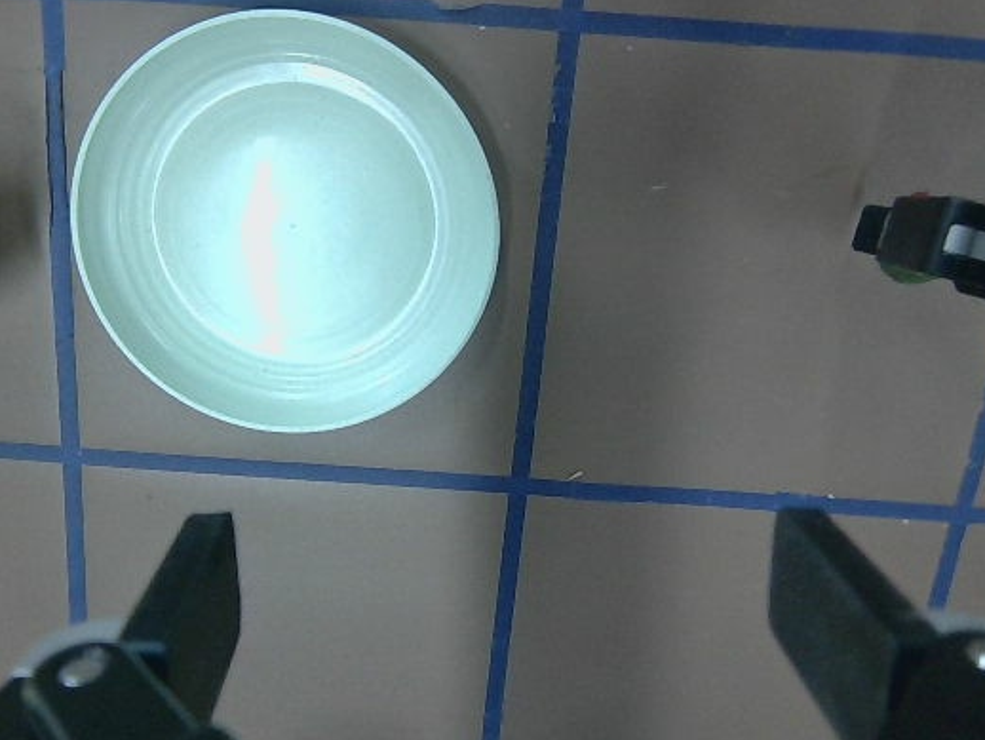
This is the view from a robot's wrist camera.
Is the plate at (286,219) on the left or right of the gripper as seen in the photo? left
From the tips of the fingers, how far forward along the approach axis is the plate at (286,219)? 27.7 centimeters
